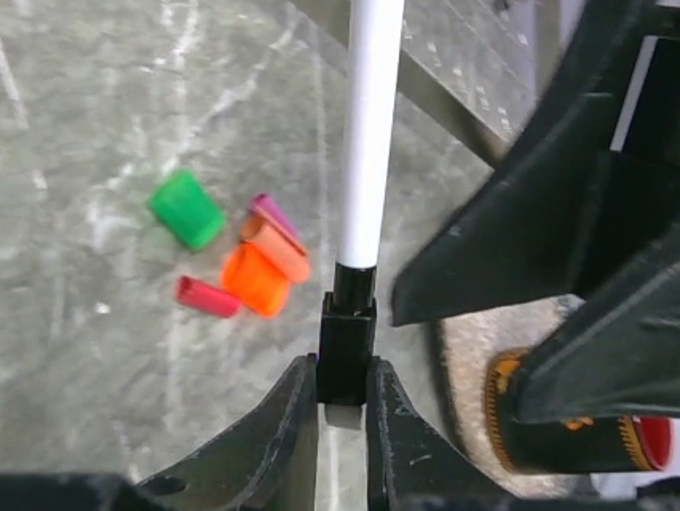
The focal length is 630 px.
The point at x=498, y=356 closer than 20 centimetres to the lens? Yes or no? no
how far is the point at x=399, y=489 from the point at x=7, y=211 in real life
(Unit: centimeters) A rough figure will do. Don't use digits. twenty-two centimetres
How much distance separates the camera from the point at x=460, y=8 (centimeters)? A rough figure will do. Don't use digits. sixty-three centimetres
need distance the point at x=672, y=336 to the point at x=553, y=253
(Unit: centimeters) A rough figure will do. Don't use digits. six centimetres
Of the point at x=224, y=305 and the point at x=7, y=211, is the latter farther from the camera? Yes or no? no
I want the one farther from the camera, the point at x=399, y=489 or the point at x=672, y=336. the point at x=672, y=336
